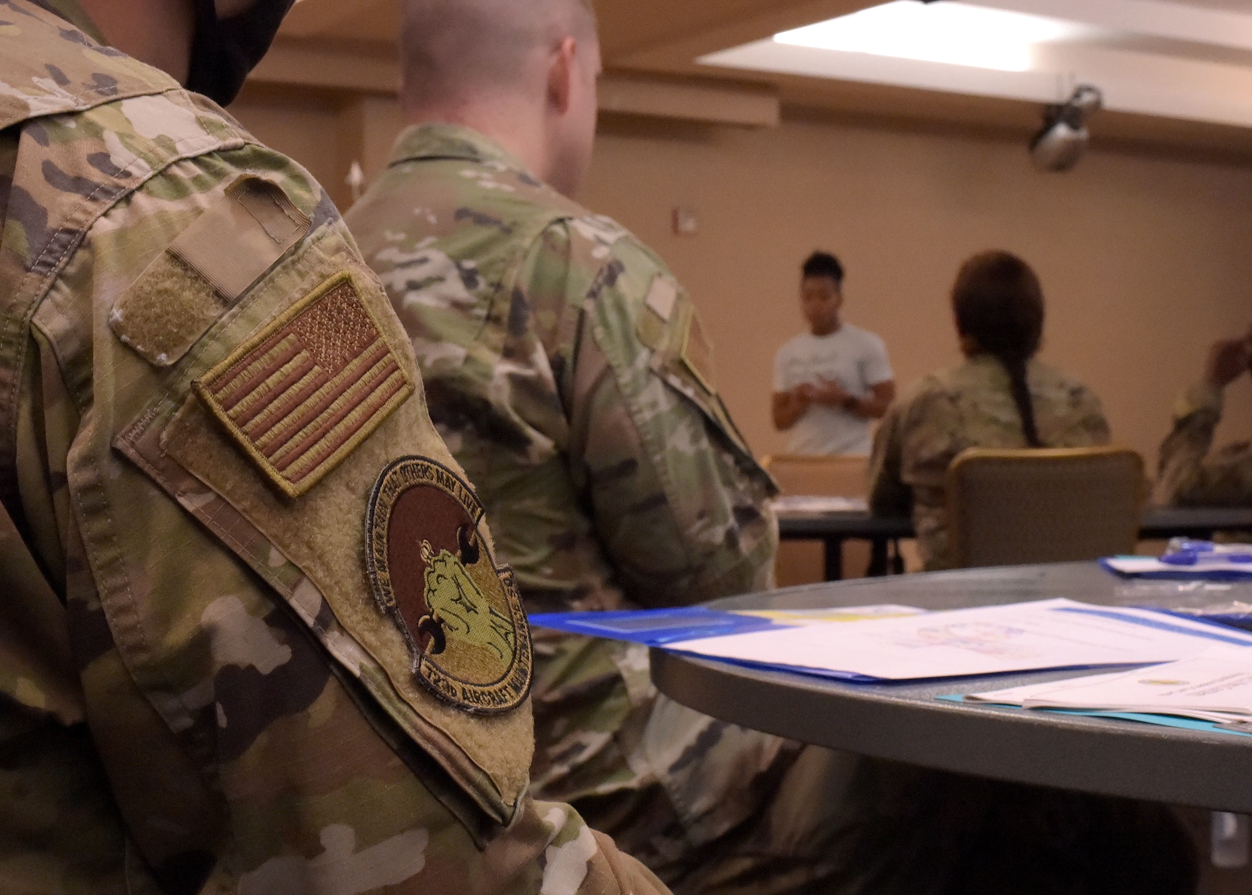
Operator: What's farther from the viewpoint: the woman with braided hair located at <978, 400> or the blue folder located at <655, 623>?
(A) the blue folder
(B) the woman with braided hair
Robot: B
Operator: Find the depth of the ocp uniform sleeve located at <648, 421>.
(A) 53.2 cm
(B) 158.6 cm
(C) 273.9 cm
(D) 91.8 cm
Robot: B
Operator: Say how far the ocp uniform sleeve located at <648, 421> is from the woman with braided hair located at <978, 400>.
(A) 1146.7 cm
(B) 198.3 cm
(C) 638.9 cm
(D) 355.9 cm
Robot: B
